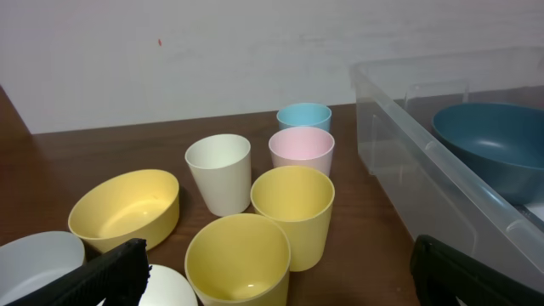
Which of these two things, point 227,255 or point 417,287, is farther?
point 227,255

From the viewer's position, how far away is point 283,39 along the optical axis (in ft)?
1.759

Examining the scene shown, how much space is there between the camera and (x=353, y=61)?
1.849ft

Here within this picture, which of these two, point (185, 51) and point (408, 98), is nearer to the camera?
point (408, 98)

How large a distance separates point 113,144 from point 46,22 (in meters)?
0.253

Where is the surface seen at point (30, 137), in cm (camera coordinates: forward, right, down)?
(61.5, -55.1, -3.7)

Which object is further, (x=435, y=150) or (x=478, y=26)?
(x=478, y=26)

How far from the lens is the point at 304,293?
253 mm

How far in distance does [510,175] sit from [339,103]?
1.222ft

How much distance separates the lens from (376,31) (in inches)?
21.00

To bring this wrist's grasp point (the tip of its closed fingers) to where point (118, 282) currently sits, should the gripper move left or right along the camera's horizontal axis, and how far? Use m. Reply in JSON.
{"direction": "left", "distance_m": 0.044}

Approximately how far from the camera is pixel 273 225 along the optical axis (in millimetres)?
223

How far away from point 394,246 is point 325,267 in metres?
0.077

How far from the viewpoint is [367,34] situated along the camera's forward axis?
1.760 feet

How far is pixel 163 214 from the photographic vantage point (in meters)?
0.300

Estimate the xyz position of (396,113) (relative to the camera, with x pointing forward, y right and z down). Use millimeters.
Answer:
(252, 112, -37)

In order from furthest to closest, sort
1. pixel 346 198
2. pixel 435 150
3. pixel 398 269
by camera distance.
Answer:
pixel 346 198 > pixel 398 269 > pixel 435 150

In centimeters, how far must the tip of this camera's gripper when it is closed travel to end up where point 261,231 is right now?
14.0

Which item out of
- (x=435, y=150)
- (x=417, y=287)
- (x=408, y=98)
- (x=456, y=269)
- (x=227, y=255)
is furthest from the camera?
(x=408, y=98)

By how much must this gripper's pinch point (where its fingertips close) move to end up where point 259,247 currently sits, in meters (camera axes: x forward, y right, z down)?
(0.144, -0.012, 0.048)

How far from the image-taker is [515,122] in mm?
373

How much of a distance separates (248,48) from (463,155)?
1.352ft

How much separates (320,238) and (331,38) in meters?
0.421

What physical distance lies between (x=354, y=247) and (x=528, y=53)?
368 millimetres

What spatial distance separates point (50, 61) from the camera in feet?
1.789

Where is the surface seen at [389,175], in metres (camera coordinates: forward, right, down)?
(0.320, 0.134, 0.025)

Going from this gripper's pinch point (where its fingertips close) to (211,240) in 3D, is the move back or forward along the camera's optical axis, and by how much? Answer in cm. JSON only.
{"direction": "forward", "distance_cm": 12.9}
